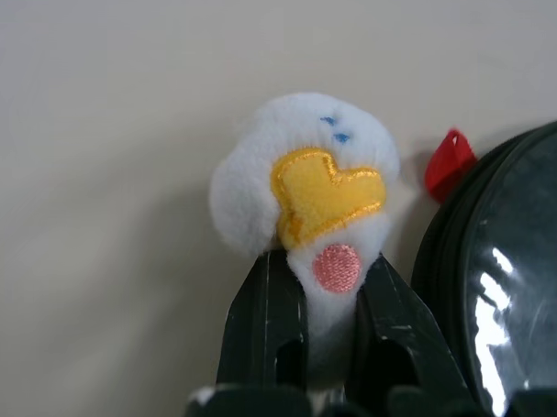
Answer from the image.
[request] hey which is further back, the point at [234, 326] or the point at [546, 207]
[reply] the point at [546, 207]
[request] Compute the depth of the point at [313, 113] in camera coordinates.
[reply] 81mm
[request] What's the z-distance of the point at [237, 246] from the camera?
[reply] 85mm
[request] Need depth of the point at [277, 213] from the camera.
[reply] 73mm
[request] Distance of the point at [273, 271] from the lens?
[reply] 70mm
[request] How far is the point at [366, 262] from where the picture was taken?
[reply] 69mm
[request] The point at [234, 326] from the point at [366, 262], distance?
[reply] 27mm
